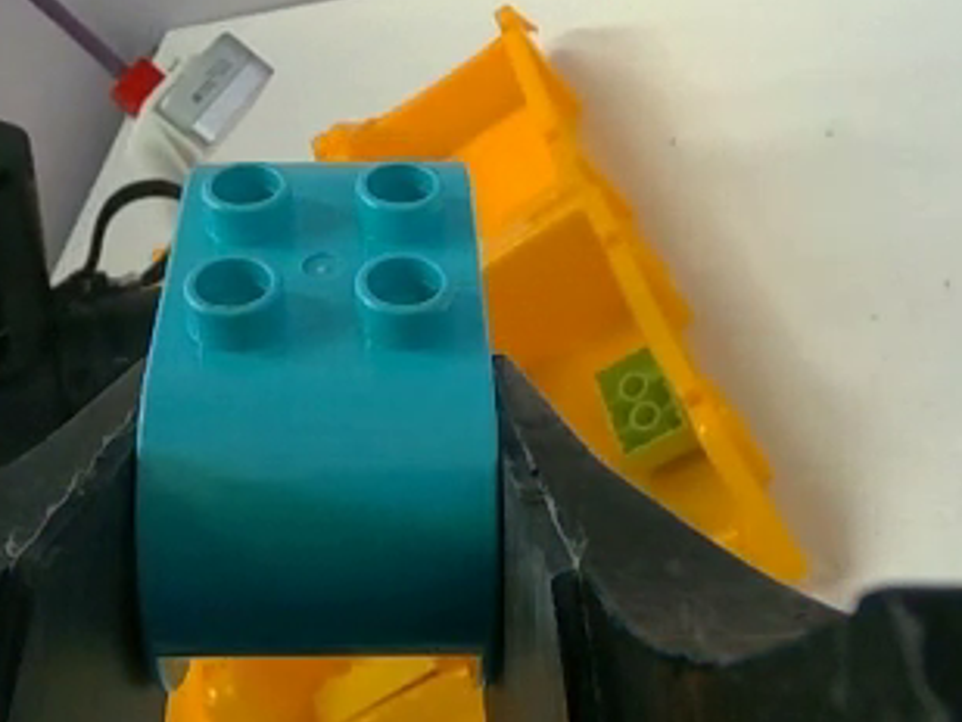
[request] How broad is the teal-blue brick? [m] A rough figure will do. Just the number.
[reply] 0.03
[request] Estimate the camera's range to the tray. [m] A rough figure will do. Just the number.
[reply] 0.54
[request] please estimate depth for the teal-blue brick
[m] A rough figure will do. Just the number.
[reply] 0.12
